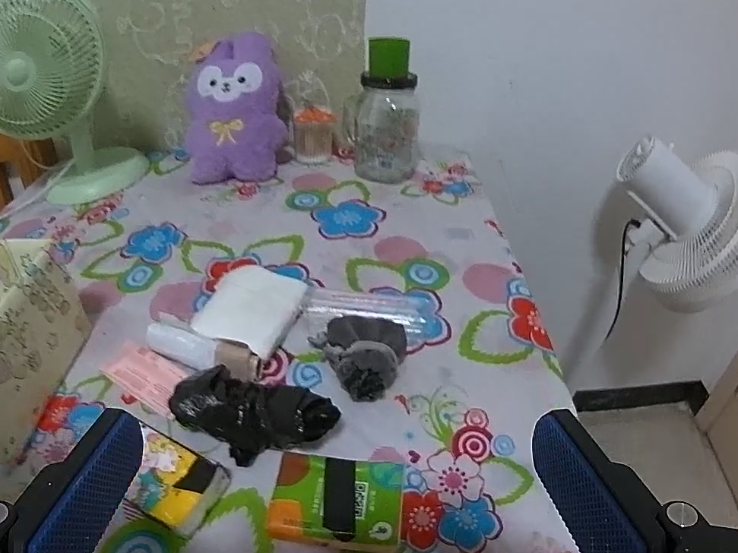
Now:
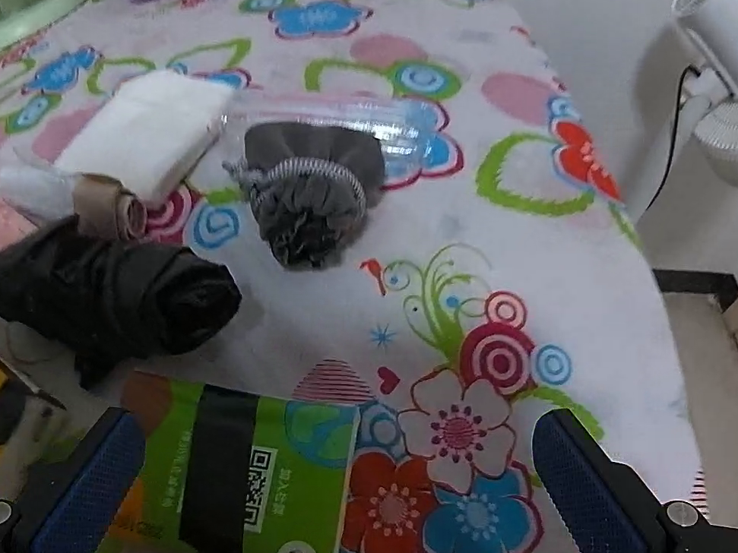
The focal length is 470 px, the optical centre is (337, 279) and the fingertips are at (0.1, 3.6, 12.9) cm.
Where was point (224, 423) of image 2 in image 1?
[340, 473]
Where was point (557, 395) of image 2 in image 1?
[506, 460]
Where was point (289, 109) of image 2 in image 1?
[345, 303]
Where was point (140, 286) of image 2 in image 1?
[289, 409]
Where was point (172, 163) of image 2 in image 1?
[276, 335]
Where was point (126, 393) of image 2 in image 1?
[282, 465]
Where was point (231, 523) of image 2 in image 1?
[347, 518]
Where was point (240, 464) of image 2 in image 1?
[350, 490]
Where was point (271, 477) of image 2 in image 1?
[366, 495]
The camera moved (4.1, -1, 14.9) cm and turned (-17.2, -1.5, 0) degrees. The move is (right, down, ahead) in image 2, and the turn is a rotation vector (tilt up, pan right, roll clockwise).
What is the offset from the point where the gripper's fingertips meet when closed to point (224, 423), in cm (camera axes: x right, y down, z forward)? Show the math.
In image 1: (340, 473)
Lens distortion: small
Without the rotation = (340, 473) rotated by (17.2, 1.5, 0) degrees = (352, 322)
Shift in x = 352 - 224 = 128 px
Pixels from centre = 352 - 337 = 15 px
Depth = (focal length × move right - pixels from centre × move ahead) / shift = (470 × 4.1 - 15 × 14.9) / 128 = (1927 - 223.5) / 128 = 1703.5 / 128 = 13.3 cm
Right of the camera ≈ -3.4 cm
Down from the camera ≈ 4.3 cm
From the fingertips = (right, down, depth) - fingertips = (-3.4, 4.3, 13.3) - (0.1, 3.6, 12.9) = (-3.5, 0.7, 0.4) cm
Between the fingers? maybe
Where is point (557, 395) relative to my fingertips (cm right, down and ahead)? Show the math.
In image 1: (506, 460)
Lens distortion: too large to triangulate
Estimated depth ≈ 15.3 cm
Right of the camera ≈ 8.0 cm
Down from the camera ≈ 4.2 cm
From the fingertips = (right, down, depth) - fingertips = (8.0, 4.2, 15.3) - (0.1, 3.6, 12.9) = (7.9, 0.6, 2.4) cm
Between the fingers? no
